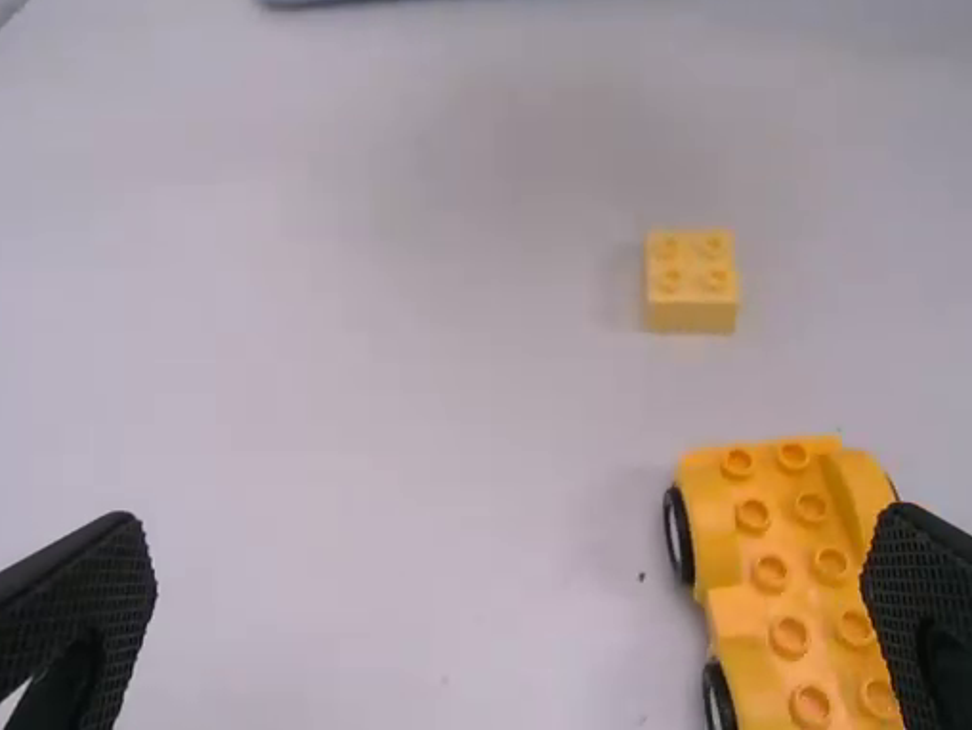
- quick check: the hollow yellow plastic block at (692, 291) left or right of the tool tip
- right
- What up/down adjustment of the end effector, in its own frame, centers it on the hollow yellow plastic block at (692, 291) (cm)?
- 5.0 cm down
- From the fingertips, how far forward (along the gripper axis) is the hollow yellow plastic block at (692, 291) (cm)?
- 16.9 cm
